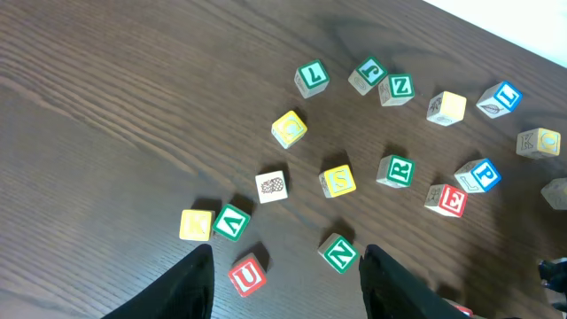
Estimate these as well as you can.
Checking: how far is pixel (142, 280) from my camera right now? Roughly is fine. Tell me briefly.
=> Pixel (142, 280) has a depth from the camera of 12 inches.
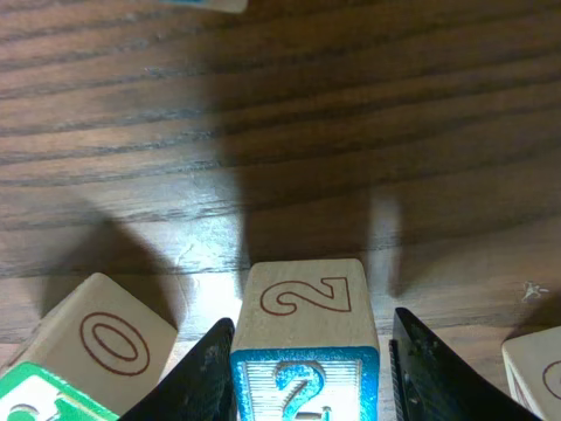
Checking: how far is pixel (407, 30) from my camera right now? Roughly is fine. Tell me briefly.
=> Pixel (407, 30) has a depth from the camera of 3 inches.
